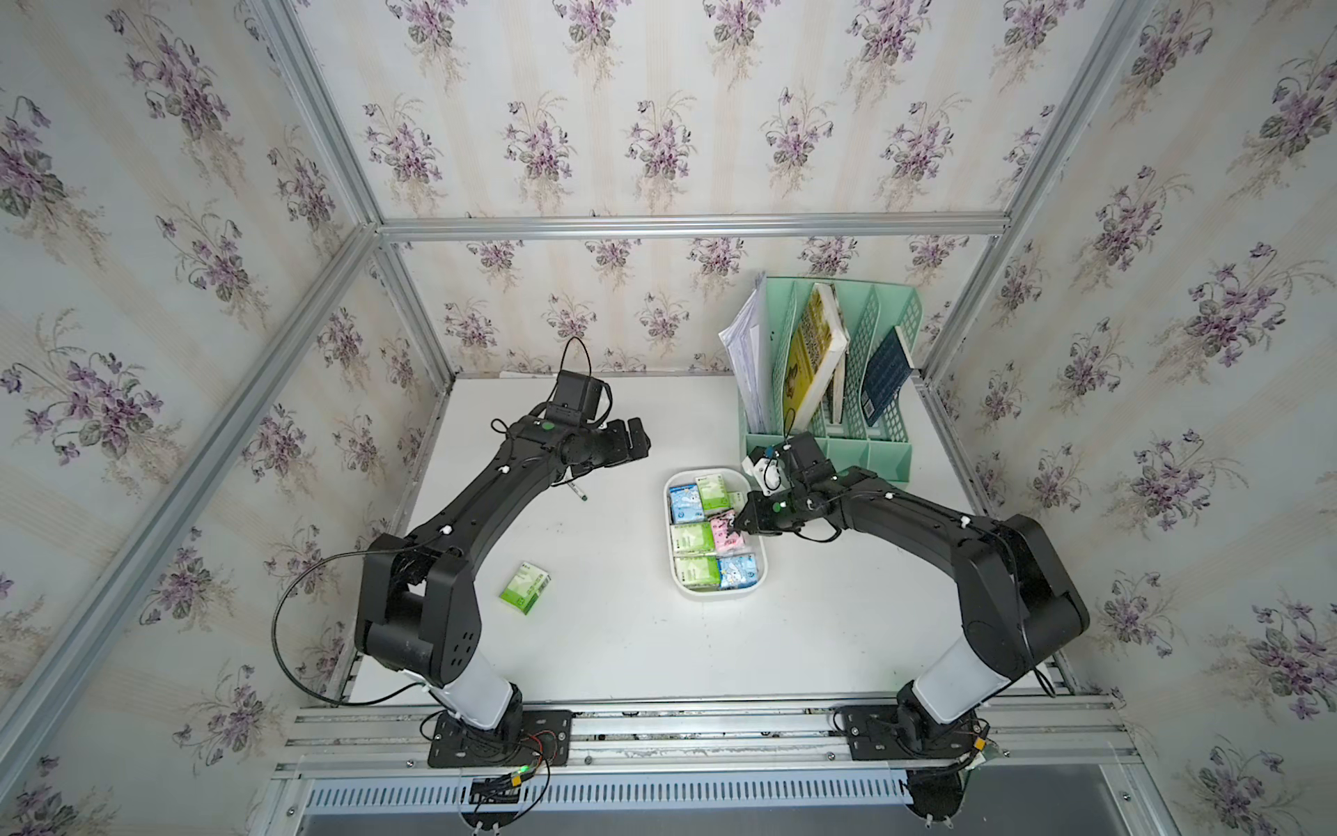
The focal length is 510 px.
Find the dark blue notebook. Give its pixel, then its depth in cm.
(892, 365), 105.4 cm
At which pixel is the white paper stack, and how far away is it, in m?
(746, 336), 0.893 m
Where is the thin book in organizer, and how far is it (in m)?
(840, 377), 1.028 m
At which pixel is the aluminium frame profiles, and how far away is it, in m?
(333, 290), 0.810 m
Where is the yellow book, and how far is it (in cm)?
(825, 336), 93.0 cm
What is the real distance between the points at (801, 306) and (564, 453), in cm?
66.5
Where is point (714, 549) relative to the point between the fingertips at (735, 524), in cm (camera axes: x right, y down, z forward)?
-3.6, 4.1, -0.7
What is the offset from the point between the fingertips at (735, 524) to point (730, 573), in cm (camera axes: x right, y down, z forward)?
-1.0, 8.1, -1.6
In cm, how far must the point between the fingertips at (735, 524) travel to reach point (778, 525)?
11.4
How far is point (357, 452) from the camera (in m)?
0.940
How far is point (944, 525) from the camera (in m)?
0.525
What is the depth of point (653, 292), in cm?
110.9
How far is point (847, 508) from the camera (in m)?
0.636
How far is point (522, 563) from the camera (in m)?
0.904
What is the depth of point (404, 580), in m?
0.488
